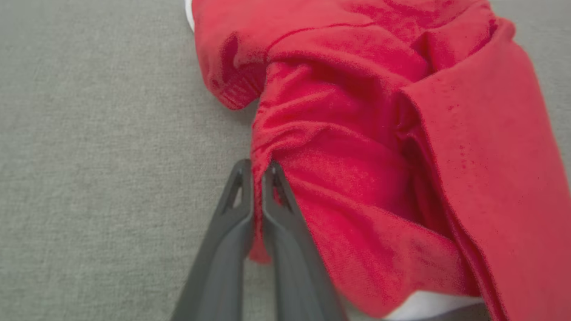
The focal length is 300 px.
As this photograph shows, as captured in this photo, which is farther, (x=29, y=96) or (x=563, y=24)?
(x=563, y=24)

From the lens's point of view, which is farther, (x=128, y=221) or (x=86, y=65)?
(x=86, y=65)

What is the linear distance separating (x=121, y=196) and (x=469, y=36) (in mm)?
187

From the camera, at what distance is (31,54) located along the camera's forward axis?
197 millimetres

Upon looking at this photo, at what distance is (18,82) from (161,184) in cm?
13.7

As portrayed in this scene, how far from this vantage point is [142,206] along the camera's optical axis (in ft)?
0.476

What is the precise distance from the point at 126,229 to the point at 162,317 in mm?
45

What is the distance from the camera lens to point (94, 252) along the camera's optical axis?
0.436 feet

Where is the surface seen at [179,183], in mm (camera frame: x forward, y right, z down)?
(152, -56, 12)

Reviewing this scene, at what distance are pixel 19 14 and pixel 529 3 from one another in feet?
1.591

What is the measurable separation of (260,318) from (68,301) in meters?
0.085

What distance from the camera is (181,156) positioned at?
16.0 centimetres

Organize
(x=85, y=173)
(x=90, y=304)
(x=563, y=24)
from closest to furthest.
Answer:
(x=90, y=304) → (x=85, y=173) → (x=563, y=24)

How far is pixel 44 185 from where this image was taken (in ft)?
0.480

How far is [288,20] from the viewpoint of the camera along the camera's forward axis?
0.435ft

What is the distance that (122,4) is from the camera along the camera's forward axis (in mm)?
241

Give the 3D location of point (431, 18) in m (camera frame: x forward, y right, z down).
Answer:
(0.164, 0.081, -0.079)

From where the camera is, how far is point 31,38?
0.209 meters

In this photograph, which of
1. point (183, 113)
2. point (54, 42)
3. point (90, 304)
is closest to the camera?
point (90, 304)

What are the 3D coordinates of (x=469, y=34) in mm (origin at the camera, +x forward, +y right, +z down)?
(139, 86, -59)

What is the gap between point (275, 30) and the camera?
12.8 cm

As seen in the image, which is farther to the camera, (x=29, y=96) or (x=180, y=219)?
(x=29, y=96)

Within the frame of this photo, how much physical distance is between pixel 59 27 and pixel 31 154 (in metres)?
0.130
